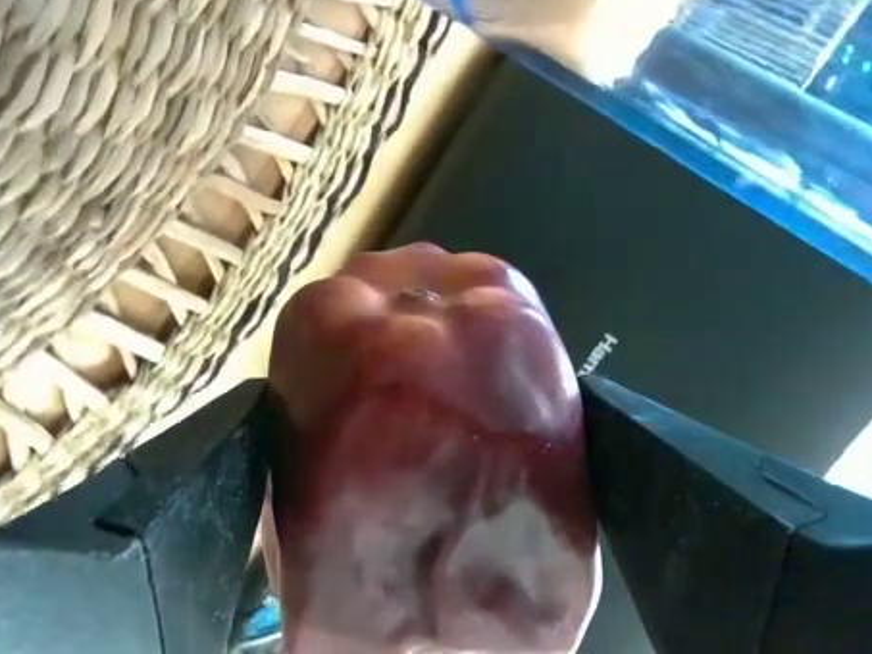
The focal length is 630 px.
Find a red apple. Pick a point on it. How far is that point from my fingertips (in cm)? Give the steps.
Where the fingertips would meet: at (437, 409), depth ≈ 10.9 cm
Red apple: at (434, 531), depth ≈ 8.6 cm
Forward = object depth - fingertip depth = 8.6 - 10.9 = -2.3 cm
Right of the fingertips ≈ -0.3 cm
Down from the fingertips ≈ 1.3 cm
Total distance = √(forward² + right² + down²) = √((-2.3)² + (-0.3)² + 1.3²) = 2.7 cm
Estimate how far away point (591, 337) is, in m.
0.211
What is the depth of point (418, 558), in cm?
8.6
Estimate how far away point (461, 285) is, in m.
0.102
